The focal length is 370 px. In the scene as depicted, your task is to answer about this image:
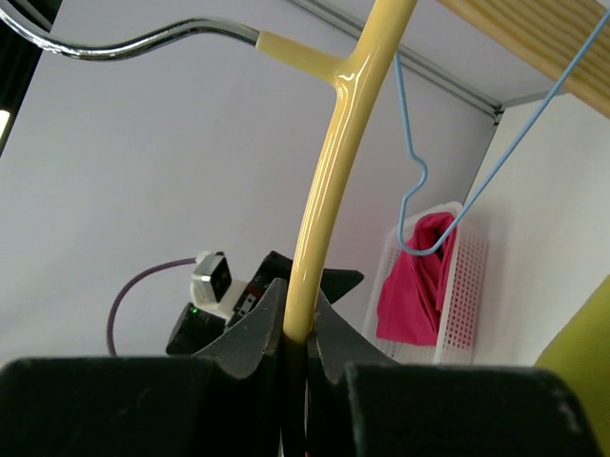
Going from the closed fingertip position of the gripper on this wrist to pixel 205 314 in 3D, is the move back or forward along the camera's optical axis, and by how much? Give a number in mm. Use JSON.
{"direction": "forward", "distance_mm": 304}

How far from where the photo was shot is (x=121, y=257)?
2.588ft

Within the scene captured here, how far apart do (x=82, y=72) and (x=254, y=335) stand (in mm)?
836

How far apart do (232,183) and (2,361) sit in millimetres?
606

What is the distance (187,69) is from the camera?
0.761 m

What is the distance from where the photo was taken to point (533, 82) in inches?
29.46

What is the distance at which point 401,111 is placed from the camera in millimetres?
871

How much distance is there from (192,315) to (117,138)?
48.5cm

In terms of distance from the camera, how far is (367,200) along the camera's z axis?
0.886m

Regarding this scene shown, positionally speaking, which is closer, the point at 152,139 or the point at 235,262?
the point at 152,139

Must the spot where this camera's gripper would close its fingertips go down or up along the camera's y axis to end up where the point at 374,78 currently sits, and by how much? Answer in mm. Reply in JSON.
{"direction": "up", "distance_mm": 50}

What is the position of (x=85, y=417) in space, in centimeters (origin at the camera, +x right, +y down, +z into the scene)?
(-1.8, 1.5, 3.1)

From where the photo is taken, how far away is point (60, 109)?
0.726 meters

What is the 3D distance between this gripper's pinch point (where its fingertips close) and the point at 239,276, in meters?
0.716

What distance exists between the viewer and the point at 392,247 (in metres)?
0.897

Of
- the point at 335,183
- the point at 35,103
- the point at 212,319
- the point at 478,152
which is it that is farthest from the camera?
the point at 478,152

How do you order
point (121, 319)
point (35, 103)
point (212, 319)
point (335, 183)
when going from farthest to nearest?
point (121, 319), point (35, 103), point (212, 319), point (335, 183)

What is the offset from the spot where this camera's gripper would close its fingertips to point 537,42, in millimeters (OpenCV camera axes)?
(148, -138, 81)

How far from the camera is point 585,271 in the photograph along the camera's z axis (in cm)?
52.9

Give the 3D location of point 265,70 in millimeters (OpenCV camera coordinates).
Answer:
(-84, -343, 794)

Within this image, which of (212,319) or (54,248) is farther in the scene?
(54,248)

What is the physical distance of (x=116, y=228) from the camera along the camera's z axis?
778 mm

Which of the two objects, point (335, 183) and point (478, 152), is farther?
point (478, 152)

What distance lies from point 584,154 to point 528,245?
0.555 ft

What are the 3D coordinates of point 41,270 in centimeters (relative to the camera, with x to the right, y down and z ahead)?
(-54.2, 8.1, 76.0)

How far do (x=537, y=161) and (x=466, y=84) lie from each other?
279 mm

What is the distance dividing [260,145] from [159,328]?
18.28 inches
